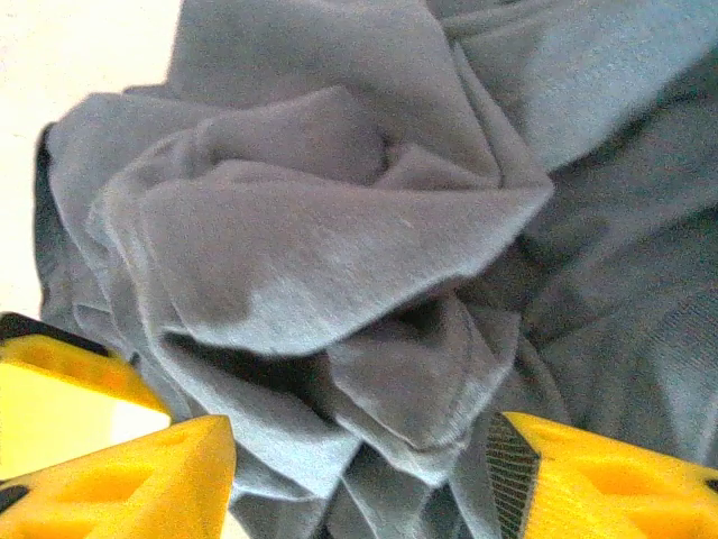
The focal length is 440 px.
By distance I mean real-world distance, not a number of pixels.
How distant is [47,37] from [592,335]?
1.392 ft

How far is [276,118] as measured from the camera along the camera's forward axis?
0.494 feet

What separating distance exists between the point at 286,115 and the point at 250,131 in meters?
0.014

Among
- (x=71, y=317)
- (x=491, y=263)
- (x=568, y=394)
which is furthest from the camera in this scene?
(x=71, y=317)

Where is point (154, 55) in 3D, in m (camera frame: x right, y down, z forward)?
(-0.127, -0.137, 0.279)

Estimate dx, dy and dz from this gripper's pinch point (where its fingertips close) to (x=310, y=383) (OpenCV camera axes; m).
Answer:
(-0.014, -0.003, 0.034)

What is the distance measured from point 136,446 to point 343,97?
12.5 centimetres

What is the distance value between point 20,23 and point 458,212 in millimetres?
433

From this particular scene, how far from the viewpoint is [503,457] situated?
86mm

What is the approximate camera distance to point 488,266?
6.11 inches

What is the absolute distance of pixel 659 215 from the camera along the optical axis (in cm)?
13.9

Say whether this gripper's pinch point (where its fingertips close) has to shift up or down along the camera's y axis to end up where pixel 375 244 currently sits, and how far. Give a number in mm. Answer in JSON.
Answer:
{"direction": "up", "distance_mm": 42}

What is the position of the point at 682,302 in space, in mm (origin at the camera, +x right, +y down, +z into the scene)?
(92, 9, 123)

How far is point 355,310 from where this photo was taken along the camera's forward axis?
111 mm

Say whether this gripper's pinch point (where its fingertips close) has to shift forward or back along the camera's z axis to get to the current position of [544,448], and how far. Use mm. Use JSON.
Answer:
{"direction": "back", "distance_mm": 20}

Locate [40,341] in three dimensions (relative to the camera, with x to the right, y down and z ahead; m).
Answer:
(-0.112, 0.025, 0.157)

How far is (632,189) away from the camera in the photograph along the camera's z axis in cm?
14.4

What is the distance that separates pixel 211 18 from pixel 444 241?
155 millimetres

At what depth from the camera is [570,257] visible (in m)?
0.143

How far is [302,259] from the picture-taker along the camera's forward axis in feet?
0.358

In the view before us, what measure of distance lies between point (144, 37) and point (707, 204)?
316mm

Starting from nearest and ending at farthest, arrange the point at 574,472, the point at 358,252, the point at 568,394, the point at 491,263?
the point at 574,472 → the point at 358,252 → the point at 568,394 → the point at 491,263

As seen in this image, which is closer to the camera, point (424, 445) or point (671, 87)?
point (424, 445)

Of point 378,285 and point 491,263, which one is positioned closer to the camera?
point 378,285

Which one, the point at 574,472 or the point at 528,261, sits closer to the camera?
the point at 574,472

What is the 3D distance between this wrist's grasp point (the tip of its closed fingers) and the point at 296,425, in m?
0.038

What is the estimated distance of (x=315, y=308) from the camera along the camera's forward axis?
0.111 m
